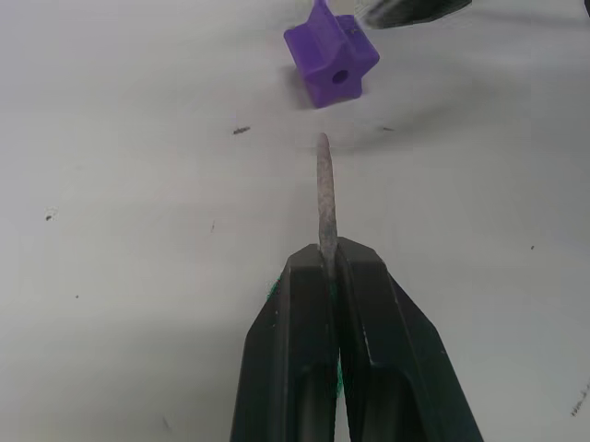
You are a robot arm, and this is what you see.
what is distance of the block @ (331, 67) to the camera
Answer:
14.6 centimeters
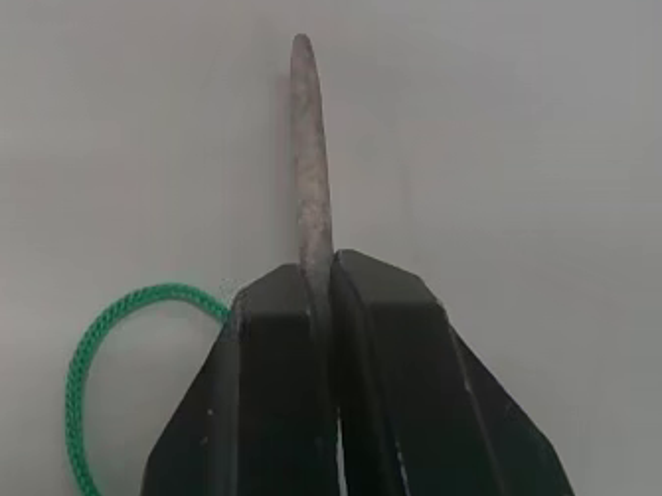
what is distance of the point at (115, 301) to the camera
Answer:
10.8 centimeters
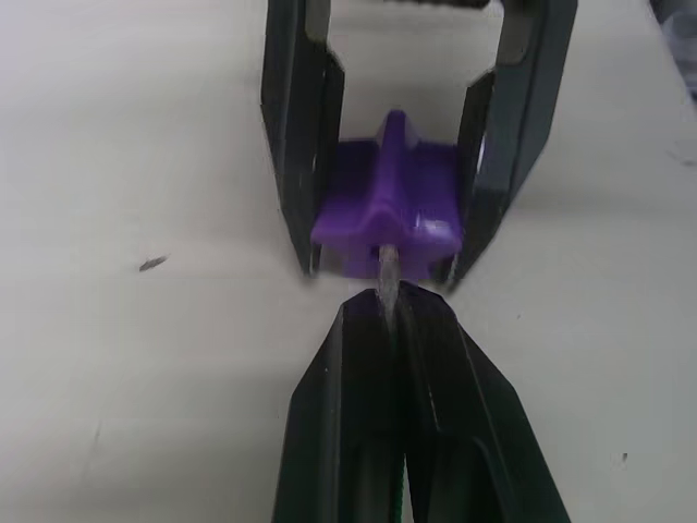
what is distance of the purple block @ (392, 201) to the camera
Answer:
8.7 centimeters
